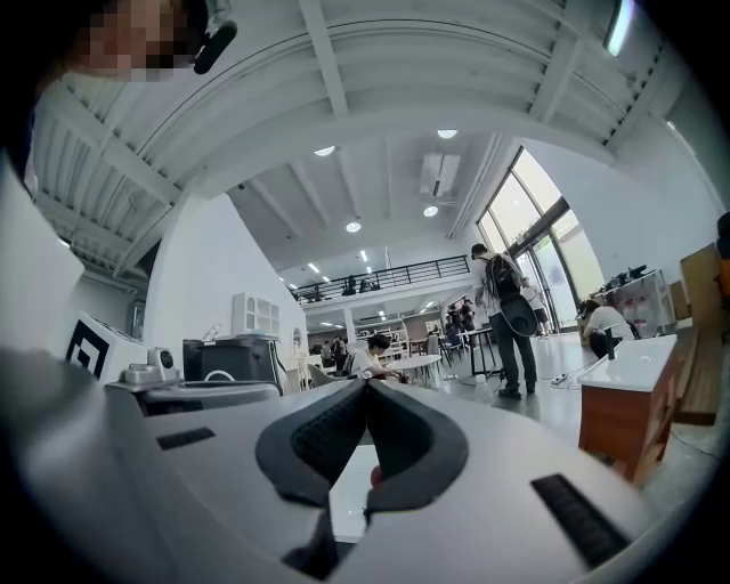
the point at (x=380, y=273)/the point at (x=305, y=169) closer to camera: point at (x=305, y=169)
the point at (x=282, y=366) or the point at (x=378, y=276) farther away: point at (x=378, y=276)
depth at the point at (x=262, y=163) (m): 1.02
depth of the point at (x=211, y=251) (m): 1.95
the point at (x=299, y=266) camera range (m): 6.17
est. distance the point at (x=211, y=251) to the point at (x=262, y=163) (m): 1.77
the point at (x=299, y=266) to the point at (x=282, y=366) straight line (m): 5.38
